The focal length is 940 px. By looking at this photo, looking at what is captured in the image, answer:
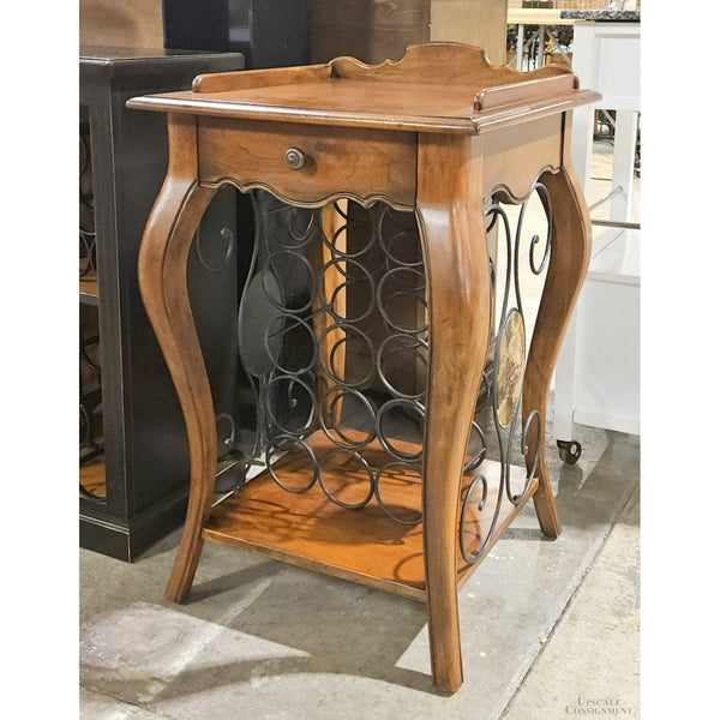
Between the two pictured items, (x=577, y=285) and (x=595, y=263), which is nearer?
(x=577, y=285)

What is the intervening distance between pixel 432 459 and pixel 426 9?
1.11 meters

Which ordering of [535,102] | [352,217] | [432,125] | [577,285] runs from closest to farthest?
[432,125], [535,102], [577,285], [352,217]

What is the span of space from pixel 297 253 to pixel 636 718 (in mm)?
1125

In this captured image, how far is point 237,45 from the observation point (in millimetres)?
2074

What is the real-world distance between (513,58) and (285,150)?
5906 millimetres

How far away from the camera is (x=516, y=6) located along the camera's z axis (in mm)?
8055

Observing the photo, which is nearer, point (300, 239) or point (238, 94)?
point (238, 94)

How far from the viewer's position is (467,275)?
51.9 inches

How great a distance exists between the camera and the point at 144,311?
187 cm

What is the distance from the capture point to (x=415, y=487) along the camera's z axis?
6.38ft

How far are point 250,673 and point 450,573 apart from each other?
39 centimetres

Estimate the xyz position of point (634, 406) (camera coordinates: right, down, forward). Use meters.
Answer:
(0.67, 0.11, 2.30)

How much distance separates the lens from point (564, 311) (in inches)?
73.3

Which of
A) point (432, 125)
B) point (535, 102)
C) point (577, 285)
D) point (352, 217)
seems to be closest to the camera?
point (432, 125)

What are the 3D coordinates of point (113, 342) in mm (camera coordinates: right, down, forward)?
(-480, -34, 1827)

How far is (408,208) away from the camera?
137 cm

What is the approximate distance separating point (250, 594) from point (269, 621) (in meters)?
0.10

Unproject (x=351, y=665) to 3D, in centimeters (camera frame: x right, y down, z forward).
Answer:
(-2, 52, 161)

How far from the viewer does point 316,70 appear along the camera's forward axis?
5.98 feet

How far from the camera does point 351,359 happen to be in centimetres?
240

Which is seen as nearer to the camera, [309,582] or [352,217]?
[309,582]

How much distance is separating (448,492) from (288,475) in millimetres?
626
